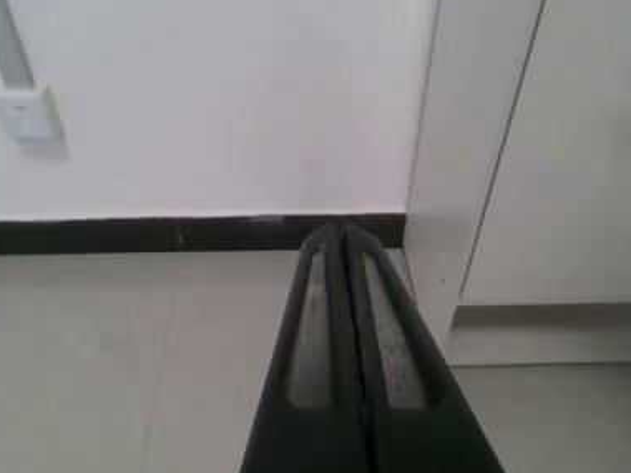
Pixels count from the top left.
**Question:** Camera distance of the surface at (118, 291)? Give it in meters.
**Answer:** 0.879m

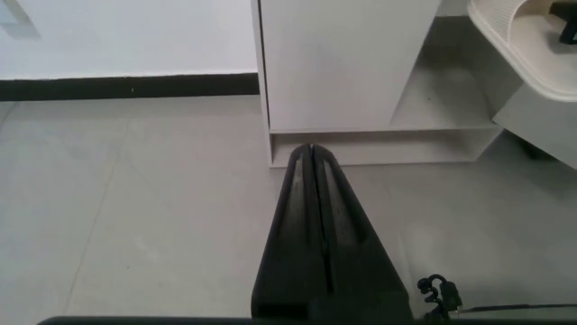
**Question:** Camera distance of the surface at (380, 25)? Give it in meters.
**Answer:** 0.436m

